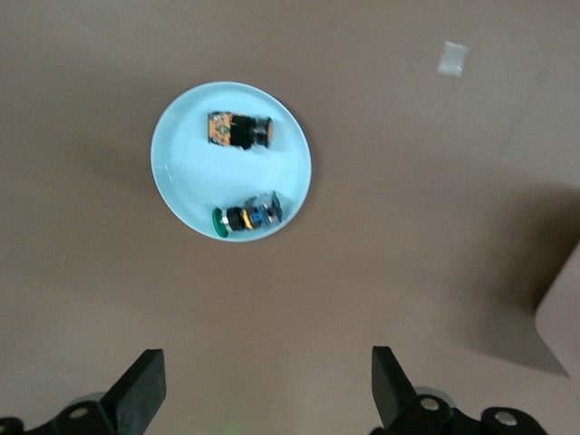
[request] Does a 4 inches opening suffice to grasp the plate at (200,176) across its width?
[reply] no
